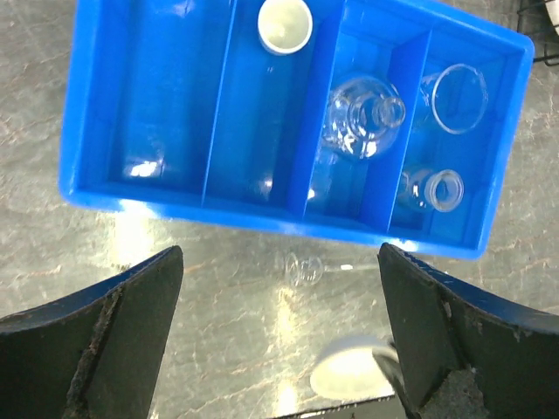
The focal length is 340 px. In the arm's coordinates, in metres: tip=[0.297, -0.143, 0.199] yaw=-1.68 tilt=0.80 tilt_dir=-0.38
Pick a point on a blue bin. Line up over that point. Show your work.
Blue bin: pixel (190, 124)
Where the gripper would land: (244, 220)
Gap right in the picture ≈ -0.036 m
Gap up in the picture ≈ 0.078 m
Picture right, in the arm's axes = (cos(yaw), sin(yaw)) = (cos(-1.68), sin(-1.68)) = (-0.109, -0.994)
Picture up, in the arm's axes = (-sin(yaw), cos(yaw)) = (0.994, -0.109)
Move = gap right * picture right + gap up * picture up = -0.036 * (-0.109, -0.994) + 0.078 * (0.994, -0.109) = (0.081, 0.027) m
Goal = tip + move = (0.297, -0.143) + (0.081, 0.027) = (0.378, -0.116) m
Distance to move = sqrt(0.081^2 + 0.027^2) = 0.085 m
Lined up before moving (within 0.02 m)? 0.085 >= 0.02, so no
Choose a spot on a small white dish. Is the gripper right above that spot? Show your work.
Small white dish: pixel (284, 19)
Where the gripper would land: (244, 220)
Gap right in the picture ≈ 0.043 m
Gap up in the picture ≈ 0.162 m
Picture right, in the arm's axes = (cos(yaw), sin(yaw)) = (cos(-1.68), sin(-1.68)) = (-0.109, -0.994)
Picture up, in the arm's axes = (-sin(yaw), cos(yaw)) = (0.994, -0.109)
Move = gap right * picture right + gap up * picture up = 0.043 * (-0.109, -0.994) + 0.162 * (0.994, -0.109) = (0.156, -0.060) m
Goal = tip + move = (0.297, -0.143) + (0.156, -0.060) = (0.453, -0.203) m
Distance to move = sqrt(0.156^2 + (-0.060)^2) = 0.167 m
Lined up (within 0.02 m)? 0.167 >= 0.02, so no
